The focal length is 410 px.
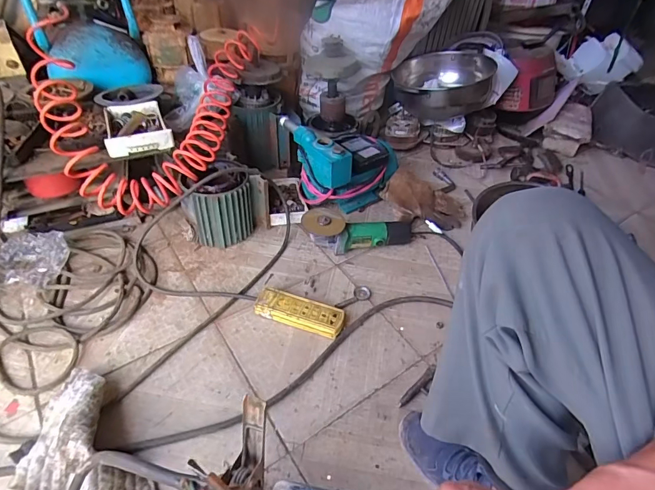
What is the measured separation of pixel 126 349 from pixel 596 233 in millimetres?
779

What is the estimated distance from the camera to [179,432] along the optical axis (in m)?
0.68

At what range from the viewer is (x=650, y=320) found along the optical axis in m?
0.33

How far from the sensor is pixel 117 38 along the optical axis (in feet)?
3.63

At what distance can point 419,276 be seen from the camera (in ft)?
3.11

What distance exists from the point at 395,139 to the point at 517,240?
104.7 centimetres

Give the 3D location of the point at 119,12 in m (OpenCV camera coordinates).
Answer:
(-0.574, -0.647, 1.134)

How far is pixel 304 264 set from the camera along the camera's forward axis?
3.152ft

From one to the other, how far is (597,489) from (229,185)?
31.56 inches

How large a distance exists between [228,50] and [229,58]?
0.181 ft

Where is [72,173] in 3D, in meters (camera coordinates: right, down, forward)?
(-0.515, -0.147, 0.853)

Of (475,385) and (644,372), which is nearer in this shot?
(644,372)

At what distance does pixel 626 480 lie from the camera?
0.969ft

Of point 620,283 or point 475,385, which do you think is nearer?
point 620,283

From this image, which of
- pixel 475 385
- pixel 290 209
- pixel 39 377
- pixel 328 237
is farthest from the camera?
pixel 290 209

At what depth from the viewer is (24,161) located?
845 millimetres

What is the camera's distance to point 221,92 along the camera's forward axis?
3.406 feet

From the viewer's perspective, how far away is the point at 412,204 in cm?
107.5

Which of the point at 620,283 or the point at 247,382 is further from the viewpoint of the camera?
the point at 247,382

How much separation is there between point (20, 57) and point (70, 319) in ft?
2.98

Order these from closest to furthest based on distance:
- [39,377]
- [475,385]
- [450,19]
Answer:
[475,385], [39,377], [450,19]

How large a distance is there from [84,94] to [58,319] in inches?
21.69

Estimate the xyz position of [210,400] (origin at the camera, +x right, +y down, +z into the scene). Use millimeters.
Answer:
(-197, 263, 721)
